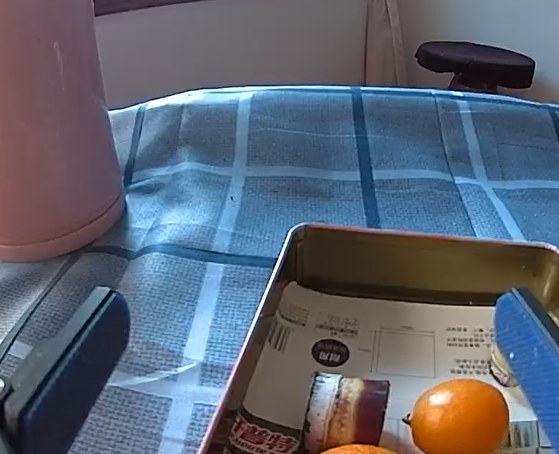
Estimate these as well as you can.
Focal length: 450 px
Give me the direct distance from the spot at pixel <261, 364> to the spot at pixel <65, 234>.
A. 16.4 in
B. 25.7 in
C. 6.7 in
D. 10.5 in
C.
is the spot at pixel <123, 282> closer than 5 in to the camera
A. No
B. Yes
A.
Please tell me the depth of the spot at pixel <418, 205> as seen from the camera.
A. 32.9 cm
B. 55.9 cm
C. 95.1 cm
A.
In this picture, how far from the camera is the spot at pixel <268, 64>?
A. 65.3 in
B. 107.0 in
A.
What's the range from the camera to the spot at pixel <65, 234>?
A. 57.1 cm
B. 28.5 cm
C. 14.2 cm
B.
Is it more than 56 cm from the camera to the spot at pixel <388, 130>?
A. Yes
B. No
B.
